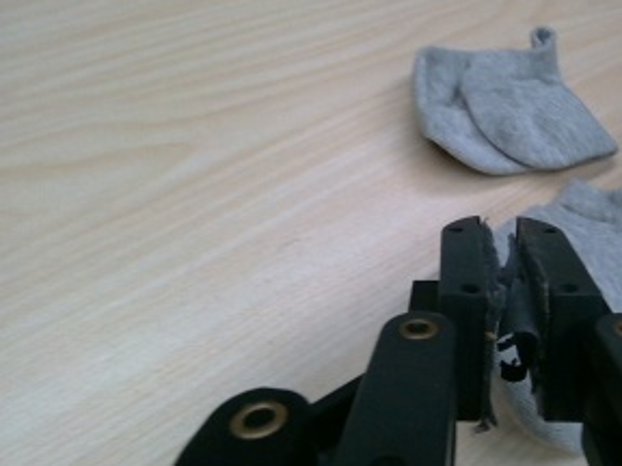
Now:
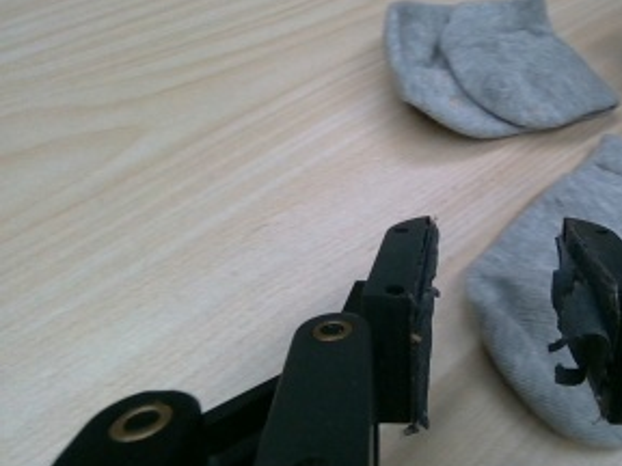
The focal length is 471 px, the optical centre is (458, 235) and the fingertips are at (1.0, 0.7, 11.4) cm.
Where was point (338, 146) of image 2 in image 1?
[364, 173]
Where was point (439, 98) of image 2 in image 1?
[457, 136]
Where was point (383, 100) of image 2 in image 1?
[405, 134]
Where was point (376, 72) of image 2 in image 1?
[401, 108]
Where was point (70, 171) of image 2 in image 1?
[128, 180]
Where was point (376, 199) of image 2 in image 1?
[396, 223]
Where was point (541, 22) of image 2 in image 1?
[551, 72]
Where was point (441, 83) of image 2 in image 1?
[459, 122]
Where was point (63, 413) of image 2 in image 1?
[116, 393]
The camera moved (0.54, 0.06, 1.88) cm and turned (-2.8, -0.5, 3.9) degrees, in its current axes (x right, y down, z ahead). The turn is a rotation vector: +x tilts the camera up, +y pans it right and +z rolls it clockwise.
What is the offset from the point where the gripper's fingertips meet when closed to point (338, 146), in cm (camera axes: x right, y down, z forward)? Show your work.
In image 1: (364, 173)
Lens distortion: small
Corrected for the turn = (364, 173) rotated by (2.8, 0.5, -3.9) degrees = (363, 156)
Shift in x = 363 - 338 = 25 px
Pixels from centre = 363 - 458 = -95 px
Depth = (focal length * move right - pixels from centre * move ahead) / shift = (471 * 0.54 - (-95) * 1.88) / 25 = (254.34 - (-178.6)) / 25 = 432.94 / 25 = 17.3 cm
Right of the camera = (x - centre x) * depth / focal length = (338 - 458) * 17.3 / 471 = -4.4 cm
Down from the camera = (y - centre y) * depth / focal length = (146 - 235) * 17.3 / 471 = -3.3 cm
Offset = (right, down, depth) - fingertips = (-4.4, -3.3, 17.3) - (1.0, 0.7, 11.4) = (-5.4, -4.0, 5.9) cm
Between the fingers? no
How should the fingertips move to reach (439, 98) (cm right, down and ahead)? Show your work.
In image 1: (457, 136)
Lens distortion: small
Corrected for the turn = (457, 136) rotated by (2.8, 0.5, -3.9) degrees = (454, 112)
Shift in x = 454 - 439 = 15 px
Pixels from centre = 454 - 458 = -4 px
Depth = (focal length * move right - pixels from centre * move ahead) / shift = (471 * 0.54 - (-4) * 1.88) / 15 = (254.34 - (-7.52)) / 15 = 261.86 / 15 = 17.5 cm
Right of the camera = (x - centre x) * depth / focal length = (439 - 458) * 17.5 / 471 = -0.7 cm
Down from the camera = (y - centre y) * depth / focal length = (98 - 235) * 17.5 / 471 = -5.1 cm
Offset = (right, down, depth) - fingertips = (-0.7, -5.1, 17.5) - (1.0, 0.7, 11.4) = (-1.7, -5.8, 6.1) cm
Between the fingers? no
